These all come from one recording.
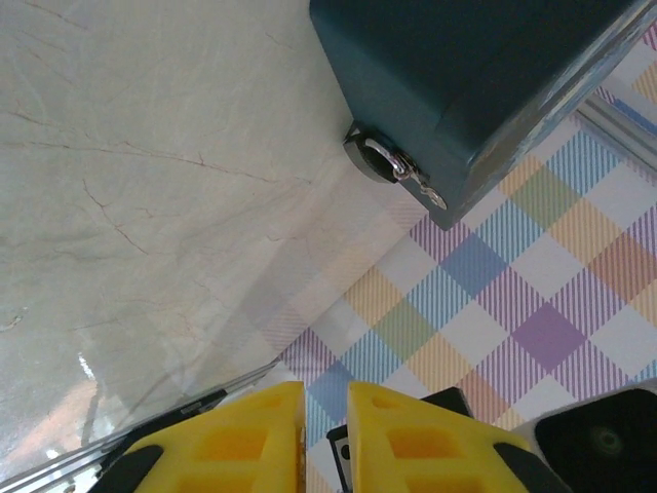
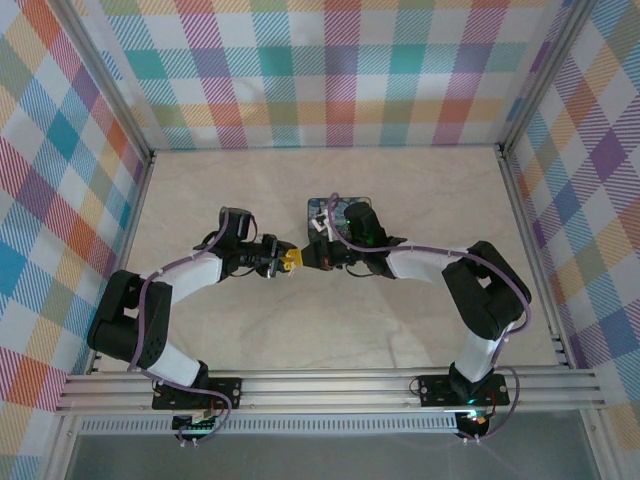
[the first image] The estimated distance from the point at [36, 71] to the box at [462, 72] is 105 mm.
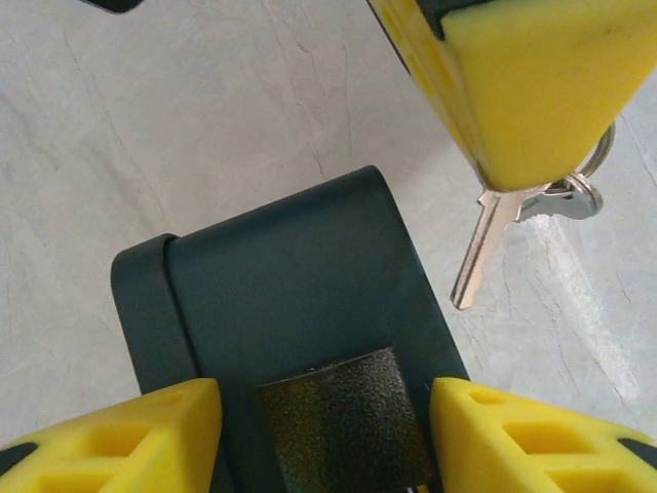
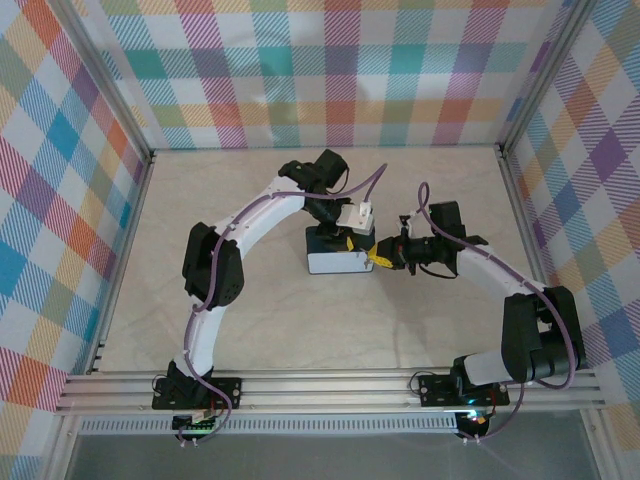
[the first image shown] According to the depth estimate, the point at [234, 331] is 385 mm from the camera.
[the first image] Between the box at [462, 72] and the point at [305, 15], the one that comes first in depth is the box at [462, 72].
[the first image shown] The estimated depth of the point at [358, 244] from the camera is 488 mm.
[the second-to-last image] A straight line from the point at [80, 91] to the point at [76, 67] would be 18 mm long.
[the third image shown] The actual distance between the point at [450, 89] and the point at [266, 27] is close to 222 mm.
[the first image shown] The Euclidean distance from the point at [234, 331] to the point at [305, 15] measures 306 mm.
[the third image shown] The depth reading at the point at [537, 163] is 73 mm.
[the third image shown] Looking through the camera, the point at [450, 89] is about 68 mm away.
